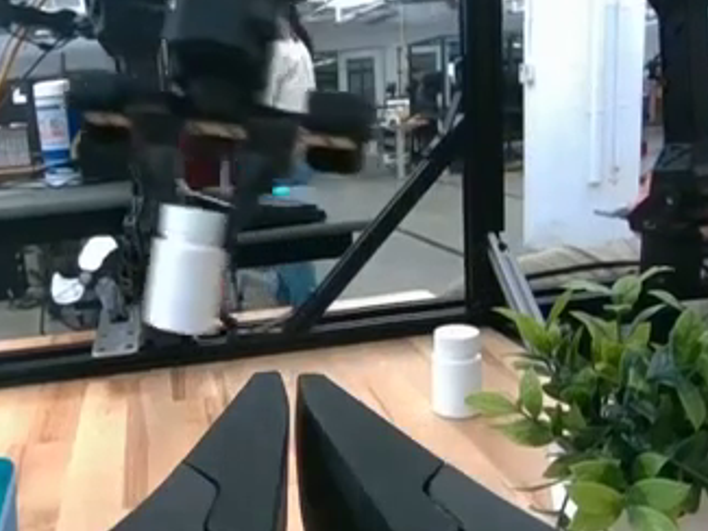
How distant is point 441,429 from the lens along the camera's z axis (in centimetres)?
60.2

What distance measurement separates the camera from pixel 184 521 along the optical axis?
6.0 cm

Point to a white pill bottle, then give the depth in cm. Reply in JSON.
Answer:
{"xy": [186, 264], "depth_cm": 38.6}

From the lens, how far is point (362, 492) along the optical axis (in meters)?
0.071

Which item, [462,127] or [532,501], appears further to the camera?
[462,127]

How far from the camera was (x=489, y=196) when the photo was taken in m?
0.849

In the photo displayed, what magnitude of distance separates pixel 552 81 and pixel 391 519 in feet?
12.570

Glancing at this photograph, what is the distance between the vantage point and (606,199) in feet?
12.279

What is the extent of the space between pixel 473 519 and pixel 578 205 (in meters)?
3.837

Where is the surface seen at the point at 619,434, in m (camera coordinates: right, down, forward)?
(0.132, 0.087, 0.387)

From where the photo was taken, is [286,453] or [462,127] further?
[462,127]

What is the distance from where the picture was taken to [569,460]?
0.387 m

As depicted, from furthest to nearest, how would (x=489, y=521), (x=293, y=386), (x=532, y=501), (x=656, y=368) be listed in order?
(x=293, y=386) > (x=532, y=501) > (x=656, y=368) > (x=489, y=521)

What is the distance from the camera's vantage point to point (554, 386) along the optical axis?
410mm

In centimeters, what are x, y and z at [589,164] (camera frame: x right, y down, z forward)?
(111.0, -48.8, 368.7)

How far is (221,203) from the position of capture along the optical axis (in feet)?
1.296

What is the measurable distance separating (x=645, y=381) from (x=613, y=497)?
0.062m

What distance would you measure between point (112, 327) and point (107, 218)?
30.8 centimetres
